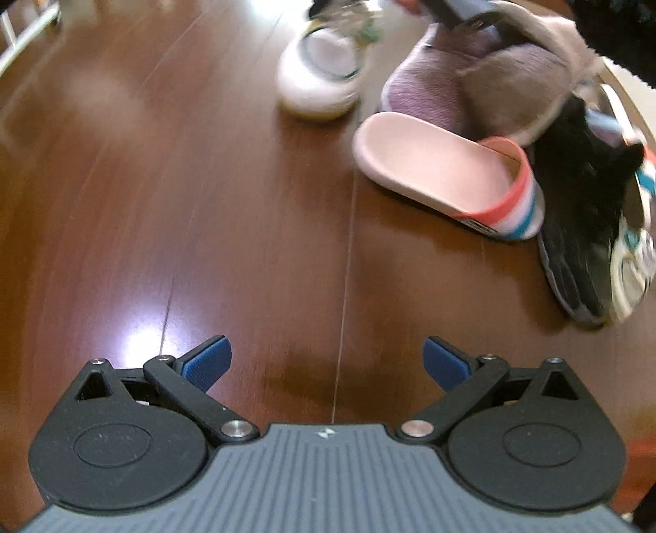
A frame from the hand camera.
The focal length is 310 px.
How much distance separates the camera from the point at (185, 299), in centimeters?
24.2

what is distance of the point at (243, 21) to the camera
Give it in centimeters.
37.5

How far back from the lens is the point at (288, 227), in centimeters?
27.5

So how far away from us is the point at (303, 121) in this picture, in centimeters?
31.6

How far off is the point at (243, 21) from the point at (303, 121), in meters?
0.281

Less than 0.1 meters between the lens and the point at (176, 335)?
No.

